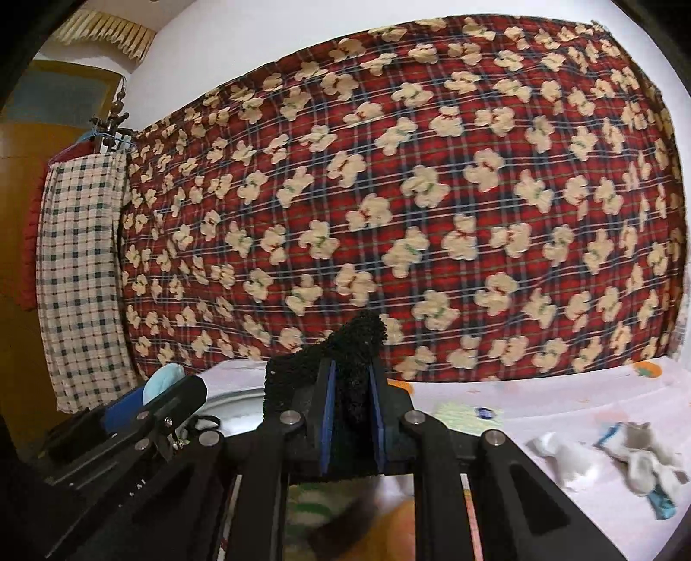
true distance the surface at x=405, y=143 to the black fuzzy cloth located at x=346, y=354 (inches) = 16.0
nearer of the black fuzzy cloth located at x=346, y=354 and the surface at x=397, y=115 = black fuzzy cloth located at x=346, y=354
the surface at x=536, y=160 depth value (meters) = 0.333
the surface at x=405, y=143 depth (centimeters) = 39.2
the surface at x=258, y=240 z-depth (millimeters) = 512
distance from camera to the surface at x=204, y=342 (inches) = 26.6
